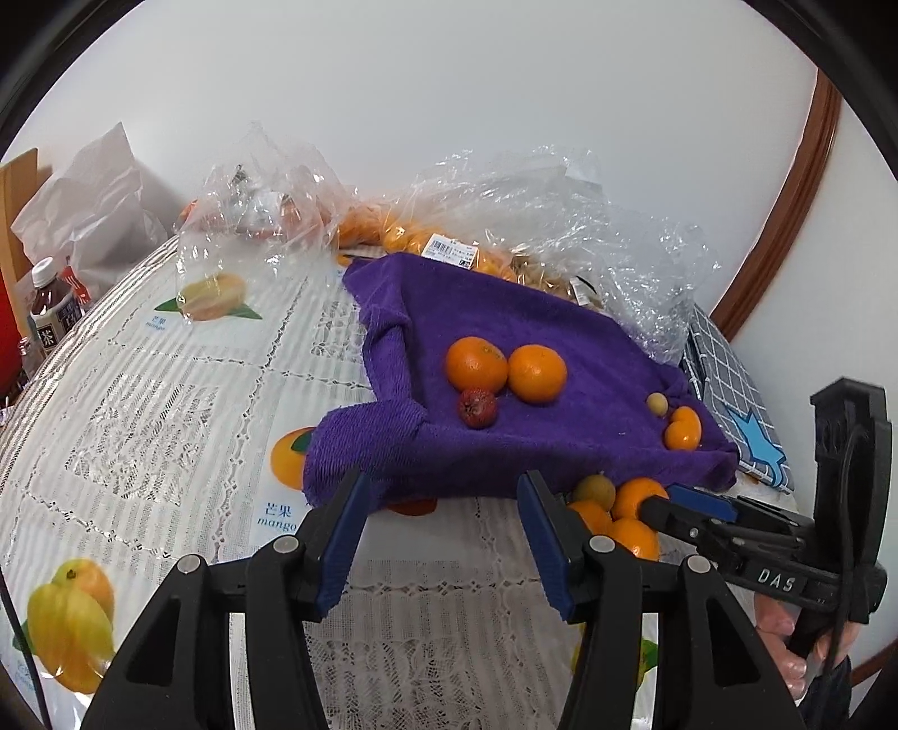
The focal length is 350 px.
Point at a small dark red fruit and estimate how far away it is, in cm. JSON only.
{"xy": [478, 406], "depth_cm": 19.5}
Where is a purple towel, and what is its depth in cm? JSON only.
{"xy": [409, 439], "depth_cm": 13.8}
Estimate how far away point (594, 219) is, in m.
0.382
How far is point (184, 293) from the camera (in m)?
0.187
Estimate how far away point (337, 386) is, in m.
0.198
